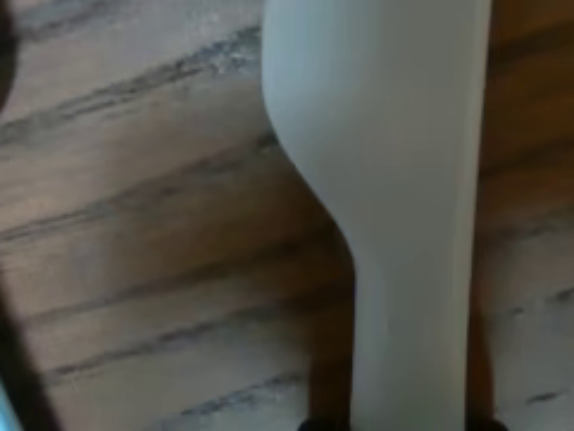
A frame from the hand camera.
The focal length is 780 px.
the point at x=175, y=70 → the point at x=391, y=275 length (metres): 0.033
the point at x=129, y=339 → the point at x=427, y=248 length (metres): 0.038
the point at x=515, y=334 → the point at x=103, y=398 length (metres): 0.052
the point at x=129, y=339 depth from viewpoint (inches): 3.8
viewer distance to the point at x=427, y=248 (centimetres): 8.7
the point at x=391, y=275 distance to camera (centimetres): 8.9
